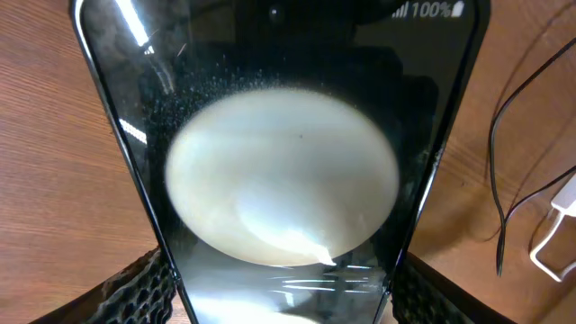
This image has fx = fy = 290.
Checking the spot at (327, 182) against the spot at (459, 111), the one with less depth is the spot at (327, 182).
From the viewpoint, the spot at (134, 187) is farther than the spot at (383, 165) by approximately 16.7 cm.
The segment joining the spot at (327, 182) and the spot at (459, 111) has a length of 31.3 cm.
